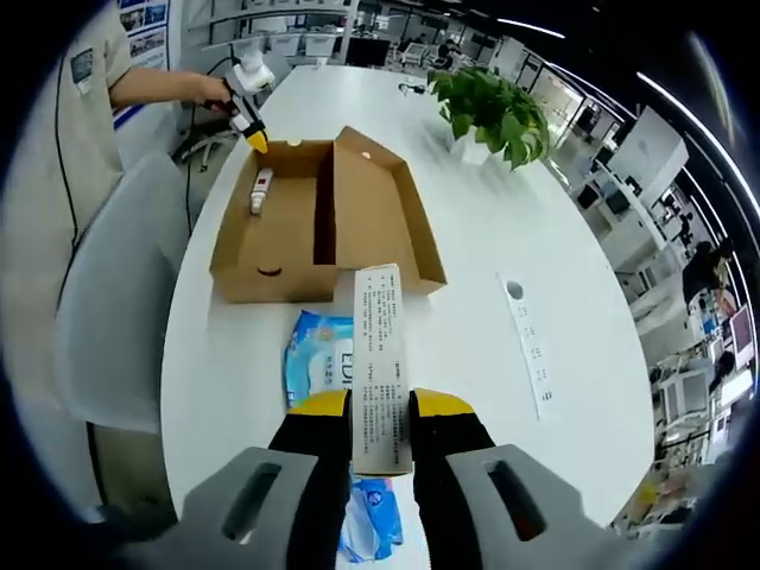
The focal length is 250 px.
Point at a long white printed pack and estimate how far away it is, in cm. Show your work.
Position in the image: (380, 356)
Edges: (352, 372), (407, 369)
Size in the image = √((407 − 352)² + (372 − 369)²) = 55 px
True size ≈ 2.6 cm
Distance from the camera = focal length × true size / size in the image = 250 × 2.6 / 55 = 11.8 cm
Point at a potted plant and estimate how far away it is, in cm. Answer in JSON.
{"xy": [493, 107], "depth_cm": 45.5}
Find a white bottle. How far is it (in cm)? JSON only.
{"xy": [258, 188], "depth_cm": 39.0}
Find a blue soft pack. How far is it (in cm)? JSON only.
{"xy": [311, 356], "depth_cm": 26.6}
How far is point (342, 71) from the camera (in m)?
1.055
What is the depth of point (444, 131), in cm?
75.2
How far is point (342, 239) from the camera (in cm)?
29.9
